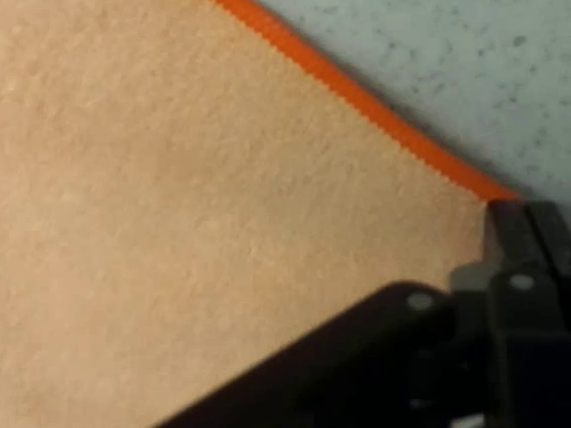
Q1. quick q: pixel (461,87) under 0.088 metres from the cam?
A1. No.

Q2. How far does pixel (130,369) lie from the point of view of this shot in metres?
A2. Roughly 0.205 metres.

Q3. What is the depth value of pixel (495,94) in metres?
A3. Roughly 0.168 metres.

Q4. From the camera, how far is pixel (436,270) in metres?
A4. Roughly 0.183 metres.

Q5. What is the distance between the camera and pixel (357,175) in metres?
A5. Roughly 0.177 metres.

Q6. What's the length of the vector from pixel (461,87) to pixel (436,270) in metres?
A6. Roughly 0.047 metres.

